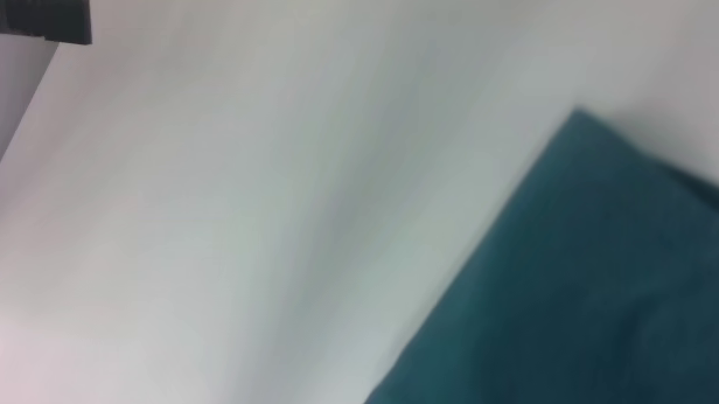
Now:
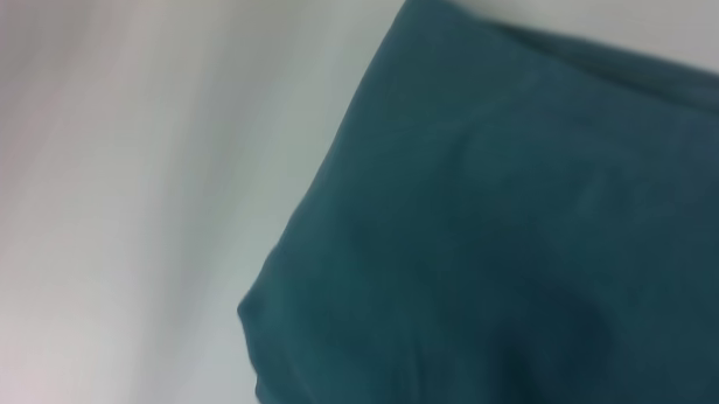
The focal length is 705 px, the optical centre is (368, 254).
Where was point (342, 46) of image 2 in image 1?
[477, 153]
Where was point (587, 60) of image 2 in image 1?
out of view
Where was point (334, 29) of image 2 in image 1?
[469, 133]
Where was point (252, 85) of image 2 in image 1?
[367, 174]
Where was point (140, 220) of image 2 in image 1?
[225, 291]
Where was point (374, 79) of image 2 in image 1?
[518, 204]
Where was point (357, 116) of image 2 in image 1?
[497, 243]
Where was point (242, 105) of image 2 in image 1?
[353, 193]
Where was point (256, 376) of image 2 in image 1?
out of view
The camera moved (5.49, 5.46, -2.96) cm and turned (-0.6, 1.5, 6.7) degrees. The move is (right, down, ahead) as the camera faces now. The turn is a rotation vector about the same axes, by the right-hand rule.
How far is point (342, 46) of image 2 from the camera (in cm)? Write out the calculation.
In image 1: (477, 153)
Lens distortion: small
Without the rotation = (477, 153) rotated by (0.6, -1.5, -6.7) degrees = (445, 135)
Parallax in x = 445 − 342 = 103 px
Pixels from centre = 445 − 368 = 77 px
Depth = (focal length × move right − pixels from centre × move ahead) ÷ parallax = (705 × 5.49 − 77 × (-2.96)) ÷ 103 = (3870.45 − (-227.92)) ÷ 103 = 4098.37 ÷ 103 = 39.8 cm
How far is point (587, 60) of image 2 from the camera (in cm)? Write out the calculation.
In image 1: out of view, so can't triangulate
Depth by eye ≈ 28.9 cm
